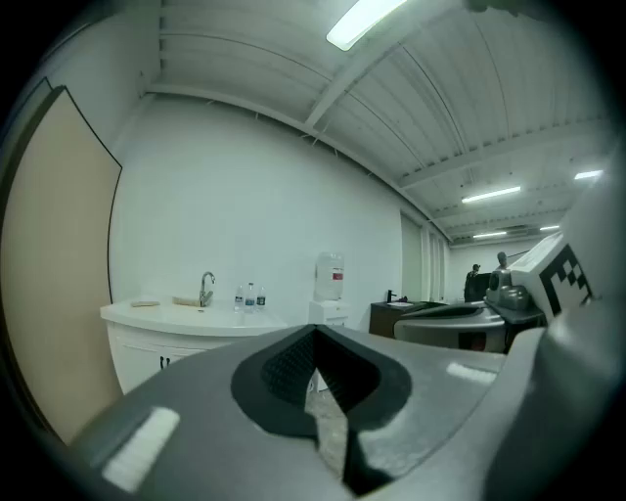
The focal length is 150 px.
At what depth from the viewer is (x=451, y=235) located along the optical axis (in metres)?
4.184

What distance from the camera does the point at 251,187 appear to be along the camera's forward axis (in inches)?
48.56

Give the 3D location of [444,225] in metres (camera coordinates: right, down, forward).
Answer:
(4.196, -0.817, 3.807)

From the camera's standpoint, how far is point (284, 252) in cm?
134.5

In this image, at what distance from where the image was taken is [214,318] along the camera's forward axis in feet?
2.326

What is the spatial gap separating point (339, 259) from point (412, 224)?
9.684 feet

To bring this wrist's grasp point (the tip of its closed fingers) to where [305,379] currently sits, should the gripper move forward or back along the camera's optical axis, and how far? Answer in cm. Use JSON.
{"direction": "back", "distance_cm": 2.5}

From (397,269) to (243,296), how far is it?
7.867ft

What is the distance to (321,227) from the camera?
5.203ft

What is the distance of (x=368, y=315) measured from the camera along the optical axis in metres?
1.892

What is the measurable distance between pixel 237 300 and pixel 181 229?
0.713m

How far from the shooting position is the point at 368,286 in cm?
192.0

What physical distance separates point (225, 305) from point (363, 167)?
2.566 m

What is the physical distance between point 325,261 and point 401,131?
196.3 cm

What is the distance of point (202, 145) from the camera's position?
3.275 feet

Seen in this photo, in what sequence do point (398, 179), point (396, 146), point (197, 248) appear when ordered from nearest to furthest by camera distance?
1. point (197, 248)
2. point (396, 146)
3. point (398, 179)

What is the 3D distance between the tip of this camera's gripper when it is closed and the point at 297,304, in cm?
135.4

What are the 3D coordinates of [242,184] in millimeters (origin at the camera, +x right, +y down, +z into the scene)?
(-647, -599, 1187)

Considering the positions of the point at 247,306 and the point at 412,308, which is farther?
the point at 412,308

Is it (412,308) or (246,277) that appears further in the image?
(412,308)

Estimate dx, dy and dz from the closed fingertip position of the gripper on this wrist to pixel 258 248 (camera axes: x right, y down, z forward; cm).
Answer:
(-48.6, -7.8, 111.9)

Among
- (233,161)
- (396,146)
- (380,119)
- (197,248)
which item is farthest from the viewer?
(396,146)

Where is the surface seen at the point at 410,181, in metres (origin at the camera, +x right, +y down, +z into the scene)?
(1.742, -1.258, 2.252)

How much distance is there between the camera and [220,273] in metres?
1.051

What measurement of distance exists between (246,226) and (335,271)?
889mm

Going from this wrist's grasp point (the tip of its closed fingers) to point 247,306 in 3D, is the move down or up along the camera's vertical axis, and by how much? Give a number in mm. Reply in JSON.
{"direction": "down", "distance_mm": 357}

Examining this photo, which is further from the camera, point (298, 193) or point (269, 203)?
point (298, 193)
